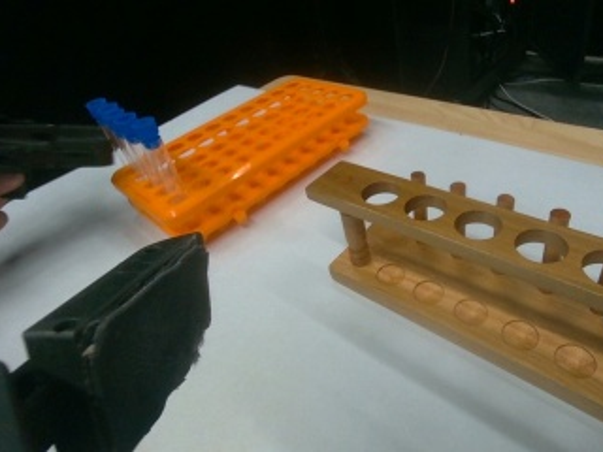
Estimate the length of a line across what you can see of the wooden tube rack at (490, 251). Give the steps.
Actual span ≈ 9.1 cm
Opposite edges: (489, 359), (567, 212)
Span in the image = √((567 - 489)² + (359 - 212)²) = 166 px
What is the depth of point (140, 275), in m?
0.070
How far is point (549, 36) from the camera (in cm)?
171.2
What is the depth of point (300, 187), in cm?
40.3
